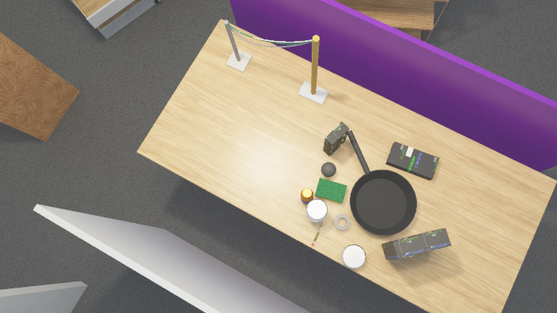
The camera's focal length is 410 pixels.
- What's the length of the vector from pixel (317,92) to the ball at (328,169)?
- about 32 centimeters
- Distance of the can at (316,210) from the lens?
- about 140 centimeters
- Camera distance of the sponge at (331,190)?
- about 149 centimeters
- Please report the distance between the lens and the ball at (328,169).
- about 148 centimeters
- I want to know how far the pan at (381,198) is from the camera.
- about 150 centimeters
